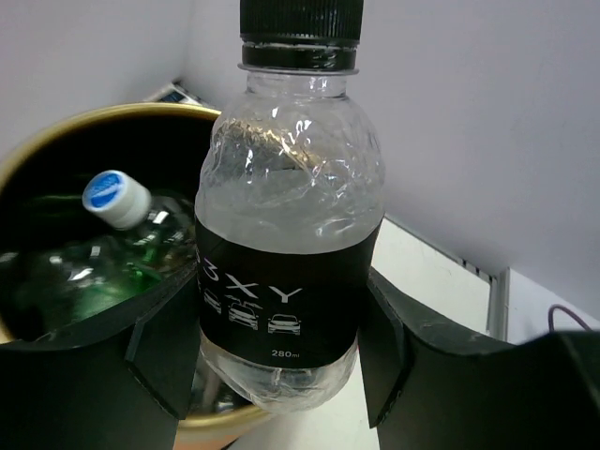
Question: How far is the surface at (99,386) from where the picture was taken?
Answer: 52 millimetres

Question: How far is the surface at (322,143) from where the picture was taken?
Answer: 97 millimetres

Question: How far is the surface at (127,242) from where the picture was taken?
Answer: 245 millimetres

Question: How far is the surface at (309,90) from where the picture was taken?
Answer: 99 millimetres

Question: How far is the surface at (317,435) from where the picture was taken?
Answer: 423 millimetres

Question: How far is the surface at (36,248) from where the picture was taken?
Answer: 229 millimetres

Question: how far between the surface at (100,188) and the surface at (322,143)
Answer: 173 millimetres

